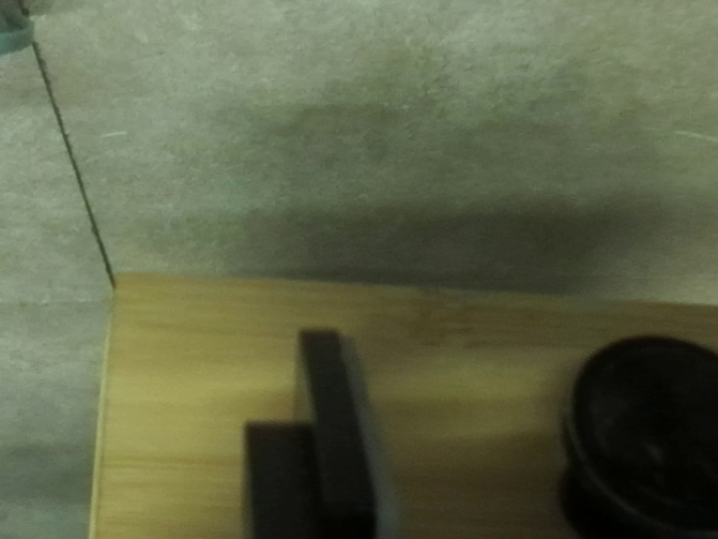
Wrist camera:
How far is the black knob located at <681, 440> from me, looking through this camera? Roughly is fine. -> 16 centimeters
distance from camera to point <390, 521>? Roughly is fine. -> 11 centimeters
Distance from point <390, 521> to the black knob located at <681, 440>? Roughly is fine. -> 6 centimeters
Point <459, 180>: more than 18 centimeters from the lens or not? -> yes
